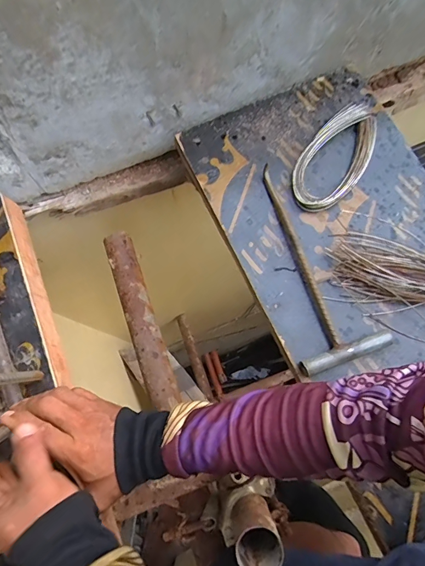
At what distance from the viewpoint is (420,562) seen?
0.37m

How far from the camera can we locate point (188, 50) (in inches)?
18.33

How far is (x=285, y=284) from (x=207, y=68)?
0.30 meters

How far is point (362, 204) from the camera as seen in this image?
1.741ft

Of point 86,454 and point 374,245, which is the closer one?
point 86,454

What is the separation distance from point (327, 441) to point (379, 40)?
23.85 inches

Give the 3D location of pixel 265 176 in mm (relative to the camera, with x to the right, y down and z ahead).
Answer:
(75, -151, 530)

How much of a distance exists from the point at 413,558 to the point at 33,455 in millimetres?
385

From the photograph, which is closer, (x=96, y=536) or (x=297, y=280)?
(x=96, y=536)

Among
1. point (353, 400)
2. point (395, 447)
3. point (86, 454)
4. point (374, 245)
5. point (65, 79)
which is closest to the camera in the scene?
point (395, 447)

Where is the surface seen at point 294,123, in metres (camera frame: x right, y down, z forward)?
(0.123, -0.240, 0.563)

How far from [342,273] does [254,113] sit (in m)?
0.28

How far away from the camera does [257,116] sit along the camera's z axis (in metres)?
0.56

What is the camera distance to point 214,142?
1.817 ft

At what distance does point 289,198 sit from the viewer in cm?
52.4

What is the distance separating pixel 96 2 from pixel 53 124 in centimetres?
15.9

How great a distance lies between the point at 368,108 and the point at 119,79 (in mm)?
355

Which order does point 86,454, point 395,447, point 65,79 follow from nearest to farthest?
point 395,447, point 86,454, point 65,79

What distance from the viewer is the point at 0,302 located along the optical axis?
1.619ft

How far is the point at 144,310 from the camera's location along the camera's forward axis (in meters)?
0.59

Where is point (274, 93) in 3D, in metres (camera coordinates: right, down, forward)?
(0.096, -0.295, 0.585)

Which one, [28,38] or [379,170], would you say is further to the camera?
[379,170]

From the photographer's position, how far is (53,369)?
0.48 meters
